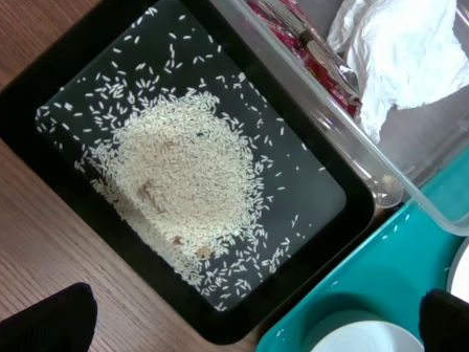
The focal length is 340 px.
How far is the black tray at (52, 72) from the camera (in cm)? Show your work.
True span ≈ 28.7 cm
Edge pixels: (70, 30), (298, 287)
Span in pixels = √((298 - 70)² + (287 - 30)²) = 344 px
Distance = focal length · true span / span in pixels = 340 · 28.7 / 344 = 28.4 cm
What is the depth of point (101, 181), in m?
0.302
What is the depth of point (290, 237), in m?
0.325
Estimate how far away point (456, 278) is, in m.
0.327
